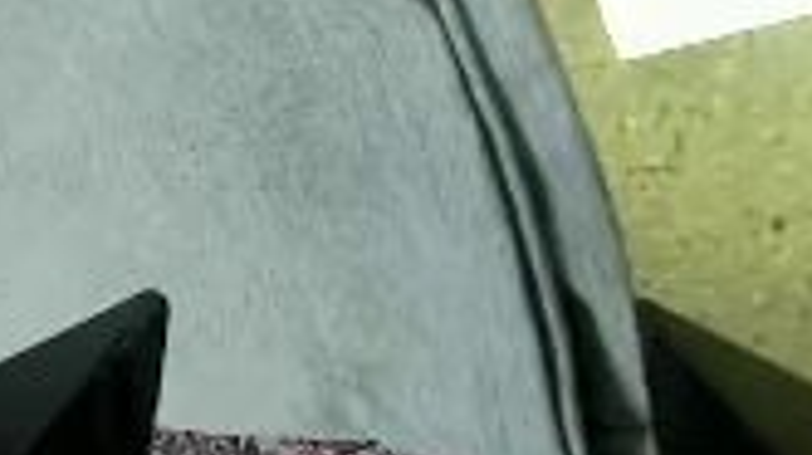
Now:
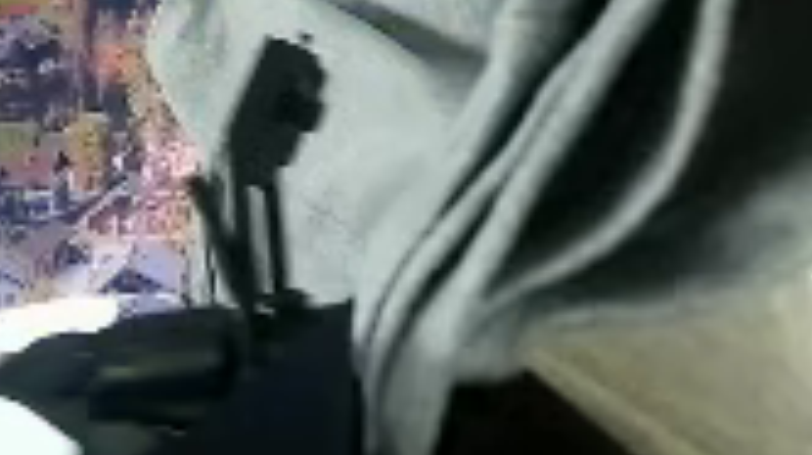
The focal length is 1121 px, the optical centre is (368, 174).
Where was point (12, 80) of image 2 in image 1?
out of view
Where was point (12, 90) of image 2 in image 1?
out of view
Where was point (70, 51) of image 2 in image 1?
out of view
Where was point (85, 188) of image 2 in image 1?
out of view
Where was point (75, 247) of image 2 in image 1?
out of view
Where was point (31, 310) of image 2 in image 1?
out of view
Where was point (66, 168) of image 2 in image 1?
out of view
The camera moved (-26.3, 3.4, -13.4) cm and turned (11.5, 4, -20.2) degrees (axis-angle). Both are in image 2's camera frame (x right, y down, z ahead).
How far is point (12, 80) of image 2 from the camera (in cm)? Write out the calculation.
In image 1: out of view, so can't triangulate
Depth by eye: about 73.8 cm
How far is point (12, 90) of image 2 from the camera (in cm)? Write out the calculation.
In image 1: out of view, so can't triangulate
Depth by eye: about 73.9 cm
